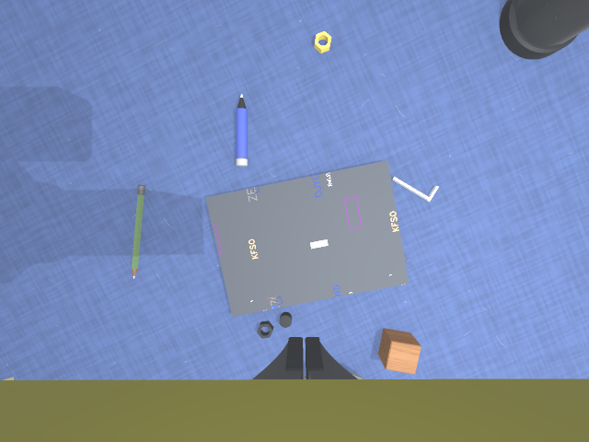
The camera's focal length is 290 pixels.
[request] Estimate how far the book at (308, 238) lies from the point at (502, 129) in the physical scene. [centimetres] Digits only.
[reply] 28.6
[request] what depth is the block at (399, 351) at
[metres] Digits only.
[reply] 0.363
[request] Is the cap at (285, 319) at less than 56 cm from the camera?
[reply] yes
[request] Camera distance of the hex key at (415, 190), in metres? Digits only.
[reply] 0.378
